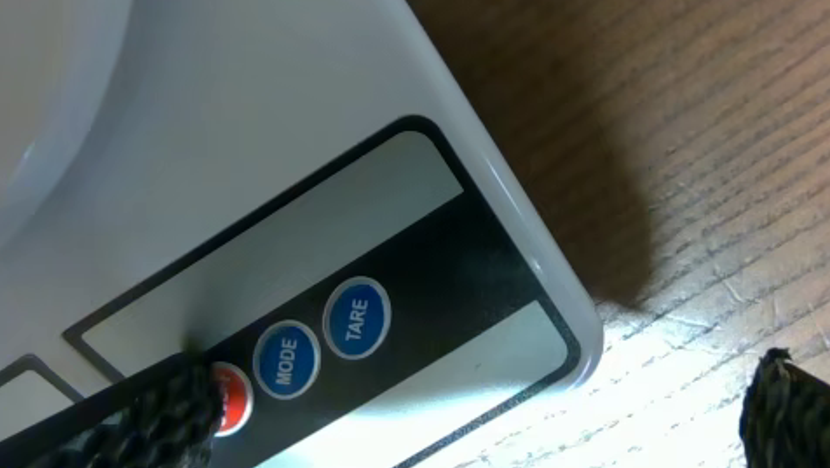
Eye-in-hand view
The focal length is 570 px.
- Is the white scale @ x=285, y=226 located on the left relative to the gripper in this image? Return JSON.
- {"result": true}
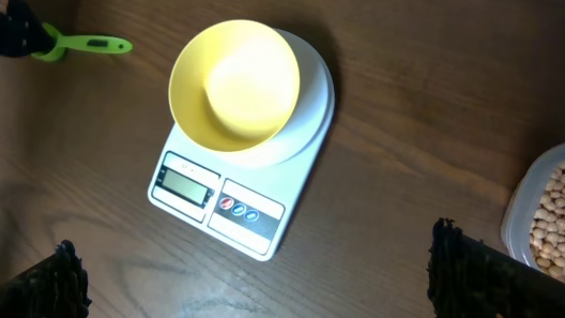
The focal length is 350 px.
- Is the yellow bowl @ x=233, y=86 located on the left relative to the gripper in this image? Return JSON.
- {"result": true}
